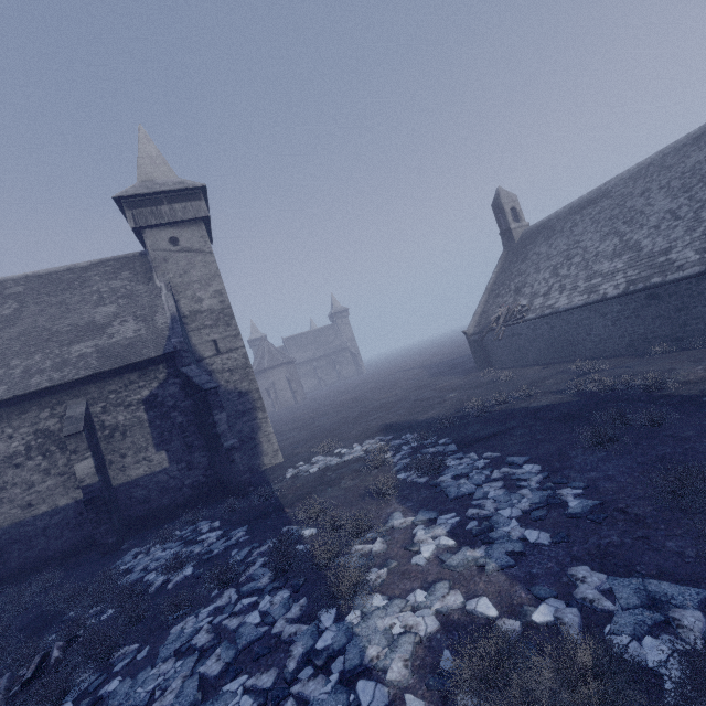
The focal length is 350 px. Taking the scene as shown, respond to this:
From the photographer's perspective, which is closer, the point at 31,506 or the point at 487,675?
the point at 487,675

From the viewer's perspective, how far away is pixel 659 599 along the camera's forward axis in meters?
4.25

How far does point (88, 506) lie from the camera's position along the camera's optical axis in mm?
13258

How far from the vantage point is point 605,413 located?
9.87 meters

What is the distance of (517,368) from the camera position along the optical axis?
73.7 feet

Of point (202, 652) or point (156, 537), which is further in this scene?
point (156, 537)

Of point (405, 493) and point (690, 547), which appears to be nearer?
point (690, 547)

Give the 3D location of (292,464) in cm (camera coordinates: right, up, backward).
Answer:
(-298, -555, -1748)

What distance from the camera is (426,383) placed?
30125mm

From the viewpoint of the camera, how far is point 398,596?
19.4 ft

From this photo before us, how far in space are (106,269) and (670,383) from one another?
79.3ft

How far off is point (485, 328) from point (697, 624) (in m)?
22.6

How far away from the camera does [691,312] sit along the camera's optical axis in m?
14.1

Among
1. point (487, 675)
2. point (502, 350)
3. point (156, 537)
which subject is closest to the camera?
point (487, 675)

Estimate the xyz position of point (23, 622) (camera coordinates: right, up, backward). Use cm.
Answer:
(-923, -756, -990)

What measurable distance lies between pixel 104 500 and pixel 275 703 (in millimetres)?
12331

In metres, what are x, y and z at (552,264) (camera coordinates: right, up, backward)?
(12.34, 5.50, -21.88)

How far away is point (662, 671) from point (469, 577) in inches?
103

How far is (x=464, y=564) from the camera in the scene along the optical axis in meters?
6.02

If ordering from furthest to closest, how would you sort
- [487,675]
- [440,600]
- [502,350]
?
[502,350] → [440,600] → [487,675]

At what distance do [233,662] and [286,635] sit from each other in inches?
35.0

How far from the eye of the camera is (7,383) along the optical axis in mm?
13977

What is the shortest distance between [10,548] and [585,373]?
24487mm
